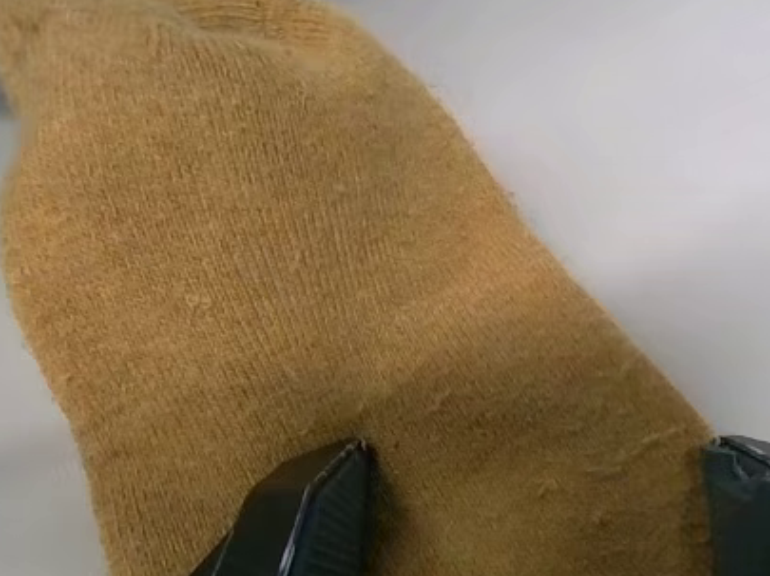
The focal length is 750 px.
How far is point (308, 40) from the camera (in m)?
0.126
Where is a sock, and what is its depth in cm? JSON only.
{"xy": [269, 261], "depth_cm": 10.5}
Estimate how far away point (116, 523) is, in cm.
9.1
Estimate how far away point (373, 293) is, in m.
0.108
